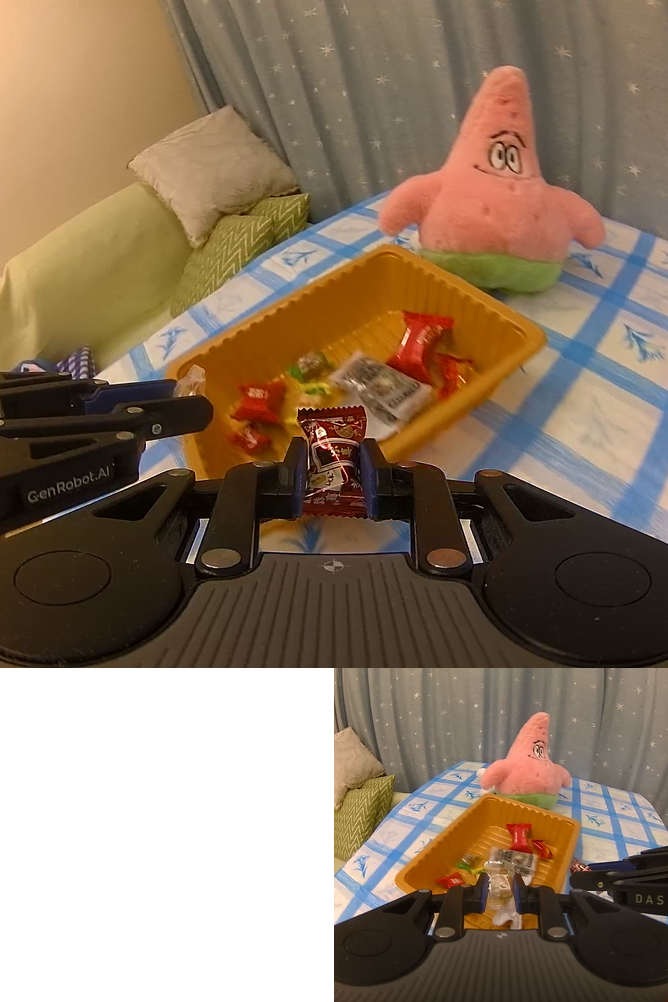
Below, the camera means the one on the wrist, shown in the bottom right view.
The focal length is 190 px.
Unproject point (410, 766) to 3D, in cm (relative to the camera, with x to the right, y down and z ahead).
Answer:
(-51.8, -39.1, 95.8)

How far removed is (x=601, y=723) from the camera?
558 mm

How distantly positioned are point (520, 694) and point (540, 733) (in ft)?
1.131

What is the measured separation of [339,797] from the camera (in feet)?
2.301

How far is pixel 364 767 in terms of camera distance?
0.838 m

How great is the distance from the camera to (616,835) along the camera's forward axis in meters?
0.420

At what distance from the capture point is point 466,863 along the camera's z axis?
33.5cm

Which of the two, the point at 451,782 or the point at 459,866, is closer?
the point at 459,866

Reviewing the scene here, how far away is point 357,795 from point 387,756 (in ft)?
1.103

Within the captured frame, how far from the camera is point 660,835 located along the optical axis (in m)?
0.422

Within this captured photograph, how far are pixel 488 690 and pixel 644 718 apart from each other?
2.020ft

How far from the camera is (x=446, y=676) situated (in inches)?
22.43

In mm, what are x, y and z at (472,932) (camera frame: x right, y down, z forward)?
(-10, 34, 61)

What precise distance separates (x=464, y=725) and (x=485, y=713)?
0.112 meters

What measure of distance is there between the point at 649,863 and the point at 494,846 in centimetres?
26.6

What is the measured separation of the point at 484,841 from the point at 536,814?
0.120 metres

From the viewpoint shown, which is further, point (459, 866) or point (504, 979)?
point (459, 866)

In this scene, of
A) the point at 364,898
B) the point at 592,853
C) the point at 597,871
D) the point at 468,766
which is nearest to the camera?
the point at 597,871

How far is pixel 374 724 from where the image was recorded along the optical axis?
0.762 metres

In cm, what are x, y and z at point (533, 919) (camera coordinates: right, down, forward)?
(4.5, 12.1, 25.2)

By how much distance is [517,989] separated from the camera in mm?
37

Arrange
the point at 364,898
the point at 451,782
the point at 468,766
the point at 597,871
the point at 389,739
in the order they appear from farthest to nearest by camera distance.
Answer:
the point at 389,739 > the point at 468,766 > the point at 451,782 > the point at 364,898 > the point at 597,871

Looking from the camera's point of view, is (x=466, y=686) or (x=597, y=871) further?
(x=466, y=686)
